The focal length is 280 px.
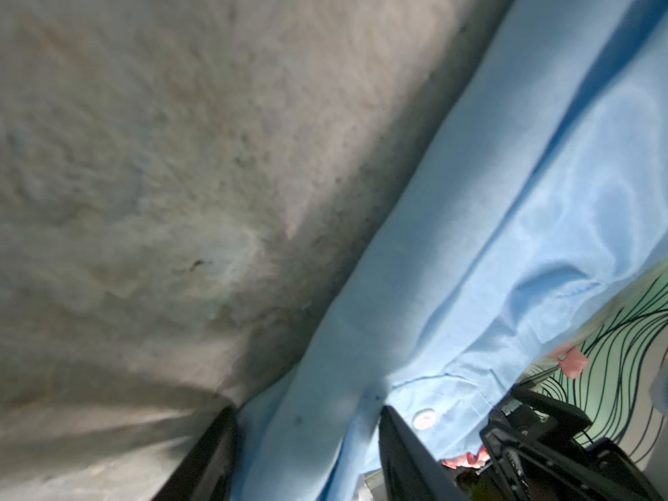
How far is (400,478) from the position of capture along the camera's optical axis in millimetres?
74

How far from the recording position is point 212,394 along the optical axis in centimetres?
8.1

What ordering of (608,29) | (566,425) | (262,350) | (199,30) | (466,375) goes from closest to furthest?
(199,30) < (608,29) < (262,350) < (466,375) < (566,425)

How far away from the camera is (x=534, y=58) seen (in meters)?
0.057

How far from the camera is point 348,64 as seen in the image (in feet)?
0.160

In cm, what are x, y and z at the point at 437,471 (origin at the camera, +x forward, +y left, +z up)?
(6.8, -2.4, -4.9)

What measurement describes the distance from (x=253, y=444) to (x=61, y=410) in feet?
0.172

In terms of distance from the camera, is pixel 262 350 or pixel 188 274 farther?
pixel 262 350

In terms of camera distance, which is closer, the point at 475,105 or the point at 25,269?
the point at 25,269

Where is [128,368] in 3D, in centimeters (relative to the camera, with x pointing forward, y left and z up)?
(5.9, 4.7, -2.5)

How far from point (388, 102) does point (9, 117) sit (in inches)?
2.26

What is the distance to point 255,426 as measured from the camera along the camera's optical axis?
0.287 ft

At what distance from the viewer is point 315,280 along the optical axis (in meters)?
0.076

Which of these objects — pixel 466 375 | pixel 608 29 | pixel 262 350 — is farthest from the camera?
pixel 466 375

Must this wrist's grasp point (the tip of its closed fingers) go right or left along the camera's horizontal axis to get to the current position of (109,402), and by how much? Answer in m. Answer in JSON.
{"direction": "left", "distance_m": 0.044}

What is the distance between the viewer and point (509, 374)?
0.193 meters

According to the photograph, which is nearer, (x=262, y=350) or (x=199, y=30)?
(x=199, y=30)

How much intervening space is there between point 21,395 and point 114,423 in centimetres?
2.3

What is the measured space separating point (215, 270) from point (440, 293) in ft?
0.195

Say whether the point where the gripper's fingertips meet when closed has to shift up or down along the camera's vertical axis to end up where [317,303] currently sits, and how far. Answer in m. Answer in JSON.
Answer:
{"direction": "up", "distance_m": 0.038}

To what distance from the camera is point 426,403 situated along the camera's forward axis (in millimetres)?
146

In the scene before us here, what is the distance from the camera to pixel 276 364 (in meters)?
0.089

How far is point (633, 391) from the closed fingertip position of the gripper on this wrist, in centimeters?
77.4

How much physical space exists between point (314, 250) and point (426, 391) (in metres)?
0.107

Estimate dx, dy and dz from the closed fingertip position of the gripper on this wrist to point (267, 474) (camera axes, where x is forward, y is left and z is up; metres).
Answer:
(-0.011, 0.010, -0.010)

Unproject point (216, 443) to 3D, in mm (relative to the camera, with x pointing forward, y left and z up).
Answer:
(71, 31, -48)

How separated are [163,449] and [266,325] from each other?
0.054m
